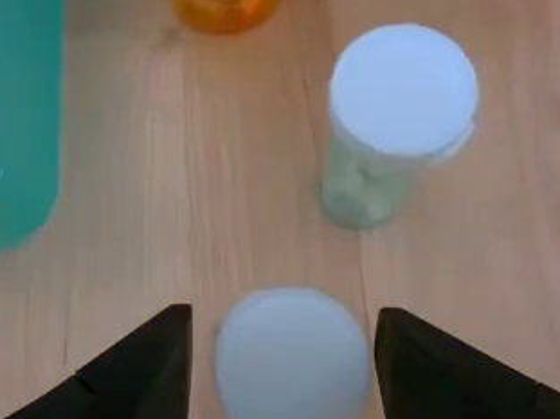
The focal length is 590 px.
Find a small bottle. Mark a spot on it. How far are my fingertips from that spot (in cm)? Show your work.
Where the fingertips would meet: at (287, 339), depth ≈ 11.0 cm
Small bottle: at (402, 87), depth ≈ 10.6 cm
Ahead = object depth − fingertip depth = 10.6 − 11.0 = -0.4 cm
Right of the fingertips ≈ 2.1 cm
Down from the fingertips ≈ -4.6 cm
Distance = √(ahead² + right² + down²) = √((-0.4)² + 2.1² + (-4.6)²) = 5.1 cm
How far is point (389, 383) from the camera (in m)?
0.098
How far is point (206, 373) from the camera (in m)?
0.158
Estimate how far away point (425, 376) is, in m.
0.083
